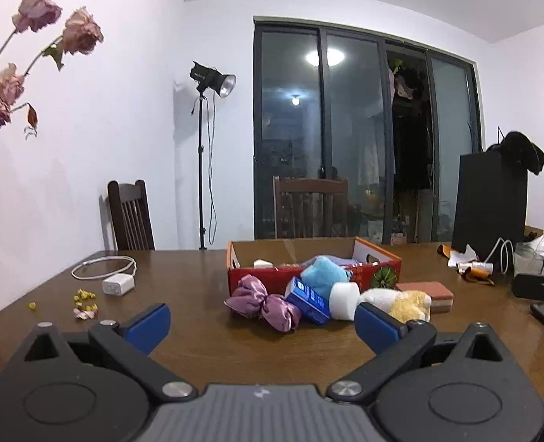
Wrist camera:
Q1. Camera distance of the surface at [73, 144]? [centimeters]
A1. 69.1cm

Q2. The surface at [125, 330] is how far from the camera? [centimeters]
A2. 9.2cm

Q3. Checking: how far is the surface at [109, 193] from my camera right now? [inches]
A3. 34.9in

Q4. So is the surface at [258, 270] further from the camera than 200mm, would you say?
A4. yes

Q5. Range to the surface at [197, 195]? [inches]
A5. 83.9in

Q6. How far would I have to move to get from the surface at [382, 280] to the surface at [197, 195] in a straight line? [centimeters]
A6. 182.0cm

